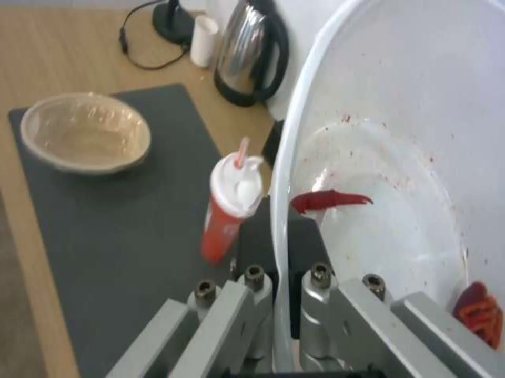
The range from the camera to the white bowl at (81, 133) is 529 mm.
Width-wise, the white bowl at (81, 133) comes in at 153 mm.
